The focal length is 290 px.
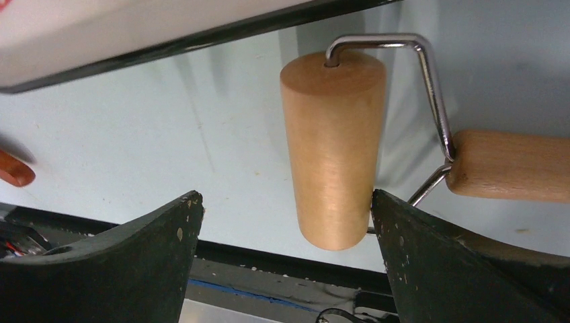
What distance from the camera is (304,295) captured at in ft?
0.959

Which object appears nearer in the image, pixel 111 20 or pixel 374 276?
pixel 111 20

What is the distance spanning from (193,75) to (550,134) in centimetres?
16.6

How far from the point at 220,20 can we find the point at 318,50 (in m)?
0.045

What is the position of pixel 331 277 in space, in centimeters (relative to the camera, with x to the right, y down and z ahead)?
(4.0, 10.3, 26.1)

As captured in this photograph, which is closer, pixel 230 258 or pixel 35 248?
pixel 230 258

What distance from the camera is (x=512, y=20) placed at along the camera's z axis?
10.0 centimetres

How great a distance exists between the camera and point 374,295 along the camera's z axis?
0.832 ft

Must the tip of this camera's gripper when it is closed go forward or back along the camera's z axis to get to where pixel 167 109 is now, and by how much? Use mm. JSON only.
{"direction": "forward", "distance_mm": 21}

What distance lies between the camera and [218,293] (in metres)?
0.348

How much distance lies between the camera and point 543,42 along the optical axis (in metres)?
0.101

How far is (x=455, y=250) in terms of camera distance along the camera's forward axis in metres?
0.076

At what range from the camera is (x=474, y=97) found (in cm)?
11.9

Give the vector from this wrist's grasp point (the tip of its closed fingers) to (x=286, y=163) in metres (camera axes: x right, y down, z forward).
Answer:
(0.000, -0.017, 0.026)

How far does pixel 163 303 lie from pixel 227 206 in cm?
12.3

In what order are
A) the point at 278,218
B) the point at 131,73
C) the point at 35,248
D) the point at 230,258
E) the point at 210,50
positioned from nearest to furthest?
the point at 210,50
the point at 131,73
the point at 278,218
the point at 230,258
the point at 35,248

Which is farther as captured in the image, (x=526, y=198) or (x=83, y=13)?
(x=83, y=13)

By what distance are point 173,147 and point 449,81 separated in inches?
6.45

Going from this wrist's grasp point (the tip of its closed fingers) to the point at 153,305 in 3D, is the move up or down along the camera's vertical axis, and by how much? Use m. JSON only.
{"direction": "down", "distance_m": 0.030}

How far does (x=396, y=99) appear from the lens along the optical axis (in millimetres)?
129

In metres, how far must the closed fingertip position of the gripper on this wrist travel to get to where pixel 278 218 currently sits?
0.073

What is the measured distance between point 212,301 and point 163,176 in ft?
0.750

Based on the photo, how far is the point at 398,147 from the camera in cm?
14.6

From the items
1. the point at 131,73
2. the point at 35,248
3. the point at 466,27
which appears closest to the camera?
the point at 466,27

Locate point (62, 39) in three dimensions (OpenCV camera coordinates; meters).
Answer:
(-0.122, -0.067, 0.155)

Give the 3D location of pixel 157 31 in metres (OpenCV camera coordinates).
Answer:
(-0.062, -0.063, 0.137)

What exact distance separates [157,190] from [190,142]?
0.250ft
